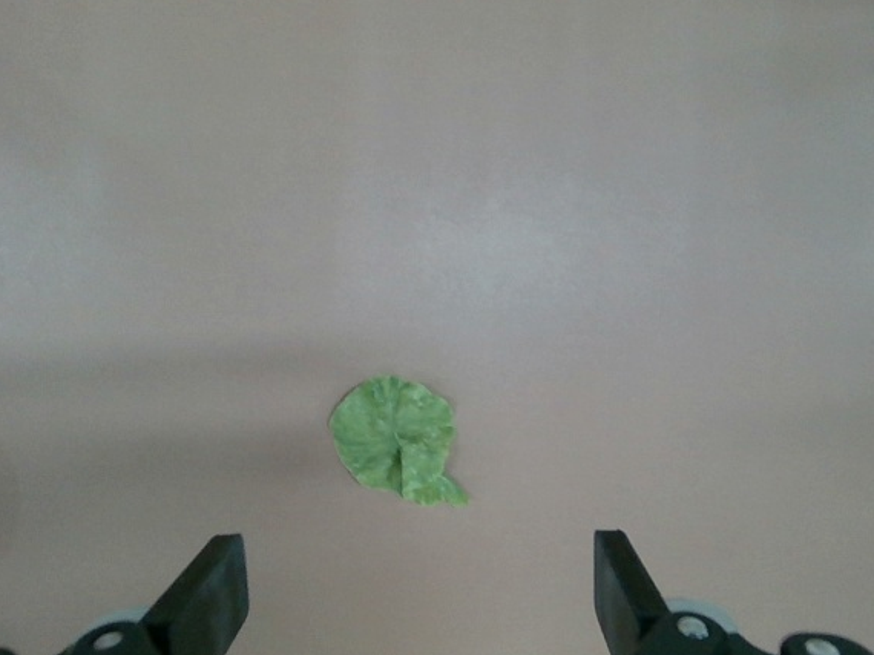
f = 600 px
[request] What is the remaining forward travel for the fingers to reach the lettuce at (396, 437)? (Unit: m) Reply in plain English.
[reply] The axial distance from the jaws to the lettuce at (396, 437) is 0.374 m.
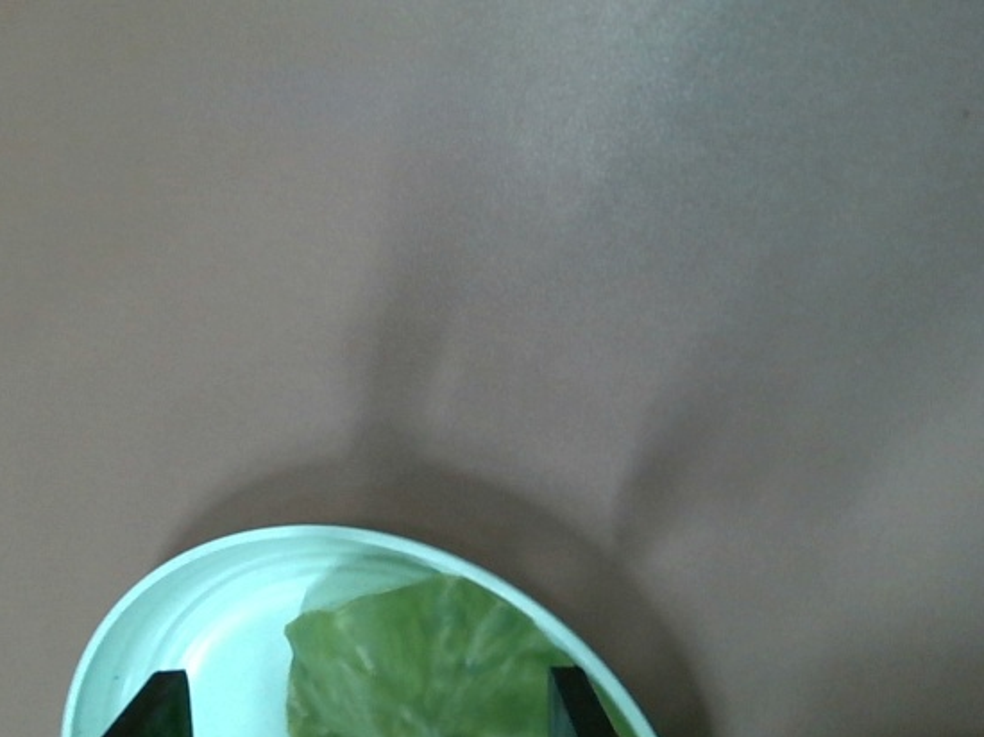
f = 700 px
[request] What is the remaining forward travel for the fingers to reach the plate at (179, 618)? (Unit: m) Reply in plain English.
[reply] The axial distance from the jaws to the plate at (179, 618) is 0.049 m.
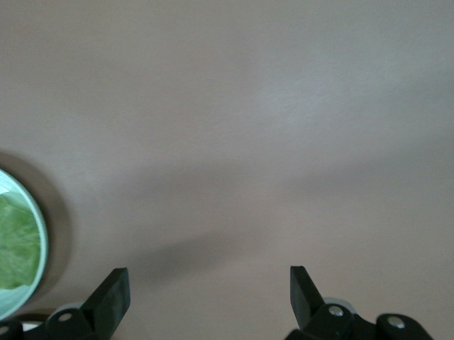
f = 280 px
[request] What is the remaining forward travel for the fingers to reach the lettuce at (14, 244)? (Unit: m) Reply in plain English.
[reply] The axial distance from the jaws to the lettuce at (14, 244) is 0.142 m.
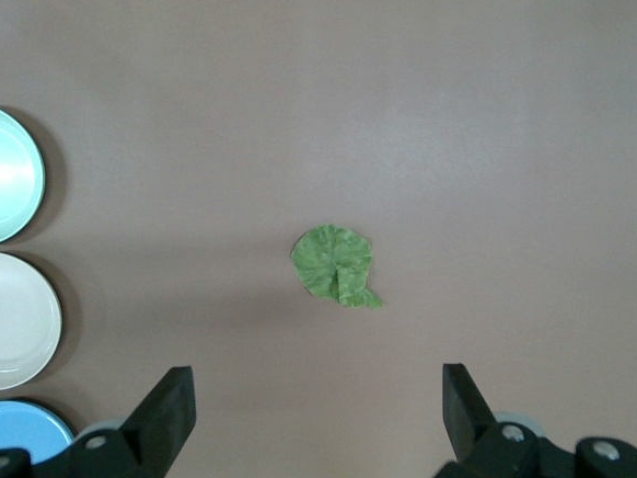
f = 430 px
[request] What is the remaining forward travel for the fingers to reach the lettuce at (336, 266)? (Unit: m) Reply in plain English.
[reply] The axial distance from the jaws to the lettuce at (336, 266) is 0.436 m.
